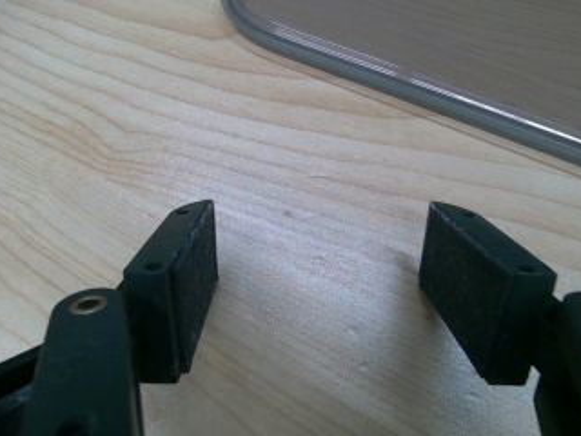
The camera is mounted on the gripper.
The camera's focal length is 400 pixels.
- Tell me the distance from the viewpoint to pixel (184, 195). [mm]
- Approximately 119 millimeters.
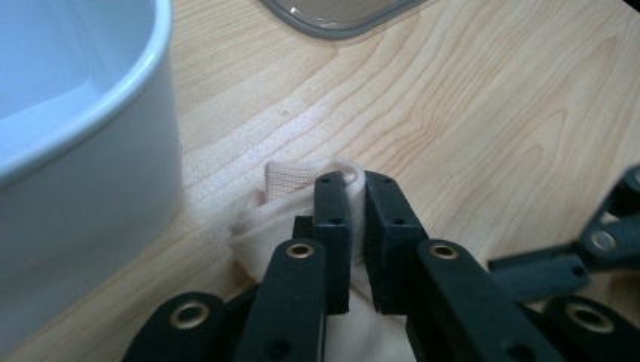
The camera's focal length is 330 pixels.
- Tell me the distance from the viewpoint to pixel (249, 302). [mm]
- Approximately 65 millimeters.
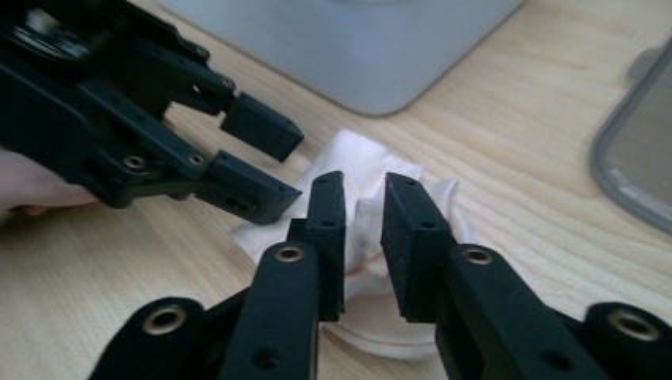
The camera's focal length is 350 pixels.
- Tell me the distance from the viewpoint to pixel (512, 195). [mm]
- Approximately 177 millimeters.
